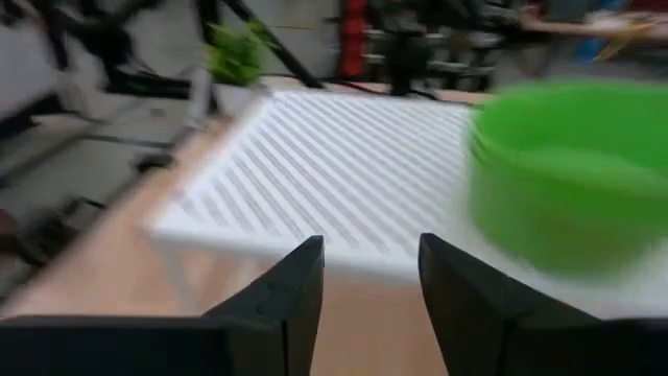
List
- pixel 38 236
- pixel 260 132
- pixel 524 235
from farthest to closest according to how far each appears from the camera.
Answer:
pixel 38 236
pixel 260 132
pixel 524 235

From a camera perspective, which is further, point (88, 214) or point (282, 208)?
point (88, 214)

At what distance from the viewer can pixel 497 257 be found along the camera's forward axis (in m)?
0.190

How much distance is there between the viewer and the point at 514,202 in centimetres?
16.8

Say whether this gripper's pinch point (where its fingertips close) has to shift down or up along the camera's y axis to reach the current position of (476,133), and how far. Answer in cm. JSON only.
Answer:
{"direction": "up", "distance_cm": 4.9}

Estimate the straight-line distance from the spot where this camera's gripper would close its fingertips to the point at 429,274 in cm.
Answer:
2.2

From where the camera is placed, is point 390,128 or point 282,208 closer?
point 282,208

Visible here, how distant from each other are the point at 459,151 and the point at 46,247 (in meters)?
0.444

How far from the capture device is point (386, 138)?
11.69 inches

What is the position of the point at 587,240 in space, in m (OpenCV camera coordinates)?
(0.116, 0.024, 0.157)

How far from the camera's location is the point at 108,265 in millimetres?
375

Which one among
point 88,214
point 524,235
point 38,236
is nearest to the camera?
point 524,235

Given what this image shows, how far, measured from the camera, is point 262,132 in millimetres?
303

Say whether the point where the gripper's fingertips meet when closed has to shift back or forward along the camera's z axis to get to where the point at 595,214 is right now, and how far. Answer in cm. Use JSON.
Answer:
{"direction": "forward", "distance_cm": 3.8}

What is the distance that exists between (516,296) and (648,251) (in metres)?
0.139

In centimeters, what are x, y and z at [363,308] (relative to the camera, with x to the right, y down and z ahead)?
(2.5, 11.8, 33.2)

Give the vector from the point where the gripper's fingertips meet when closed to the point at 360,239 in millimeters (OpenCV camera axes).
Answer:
(2, 11, 90)

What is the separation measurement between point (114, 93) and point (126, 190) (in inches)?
17.65

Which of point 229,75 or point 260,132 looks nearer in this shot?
point 260,132

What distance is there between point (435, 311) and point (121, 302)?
14.13 inches

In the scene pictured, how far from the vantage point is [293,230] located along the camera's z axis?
0.203m

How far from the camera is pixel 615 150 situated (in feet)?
0.692

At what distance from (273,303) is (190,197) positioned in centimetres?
18.4

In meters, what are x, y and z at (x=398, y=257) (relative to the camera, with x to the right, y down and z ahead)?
(0.033, 0.038, 0.186)

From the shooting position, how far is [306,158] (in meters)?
0.270

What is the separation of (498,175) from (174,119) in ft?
2.511

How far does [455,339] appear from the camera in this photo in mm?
79
